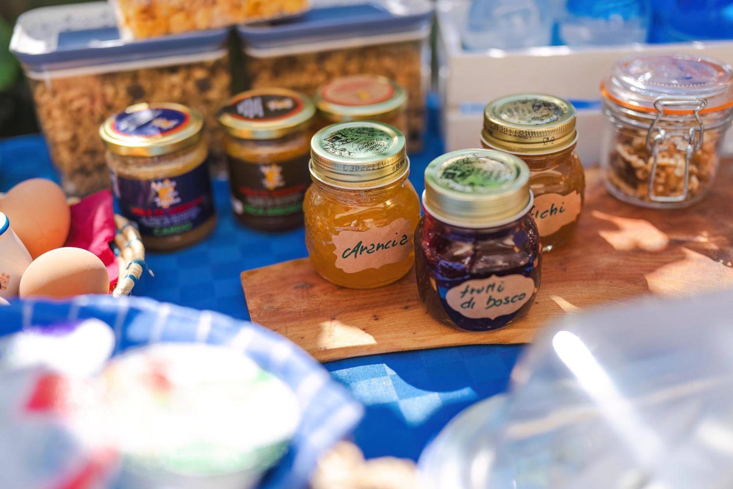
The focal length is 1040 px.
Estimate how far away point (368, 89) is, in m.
0.725
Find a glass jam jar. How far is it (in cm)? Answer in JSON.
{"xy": [478, 240], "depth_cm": 56.1}
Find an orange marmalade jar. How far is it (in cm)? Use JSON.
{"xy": [360, 205], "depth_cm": 60.5}
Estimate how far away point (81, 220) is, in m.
0.668
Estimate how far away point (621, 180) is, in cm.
70.3
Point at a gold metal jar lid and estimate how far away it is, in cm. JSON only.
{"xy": [476, 189], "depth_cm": 55.5}
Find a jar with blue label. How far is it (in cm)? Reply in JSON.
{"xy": [161, 172], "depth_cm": 65.8}
